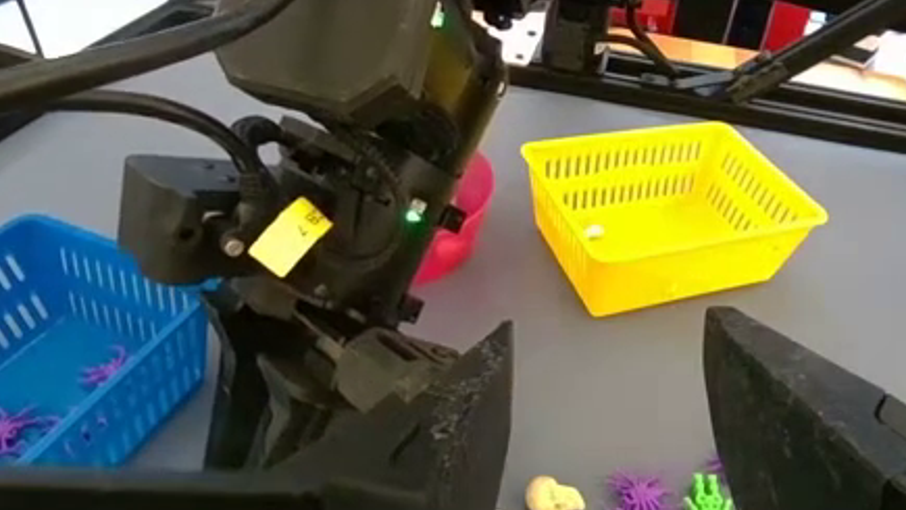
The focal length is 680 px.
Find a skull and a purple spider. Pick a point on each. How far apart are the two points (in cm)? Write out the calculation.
Skull: pixel (555, 498), depth ~ 28.2 cm
Purple spider: pixel (638, 490), depth ~ 29.3 cm
Difference across the image ~ 3.7 cm
Depth difference = 29.3 - 28.2 = 1.1 cm
Total distance = sqrt(difference across the image**2 + depth difference**2) = sqrt(3.7**2 + 1.1**2) = 3.9 cm
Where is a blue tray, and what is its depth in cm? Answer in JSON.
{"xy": [21, 313], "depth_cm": 31.9}
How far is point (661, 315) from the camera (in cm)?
38.7
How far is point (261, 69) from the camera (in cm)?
19.4
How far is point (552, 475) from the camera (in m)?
0.302
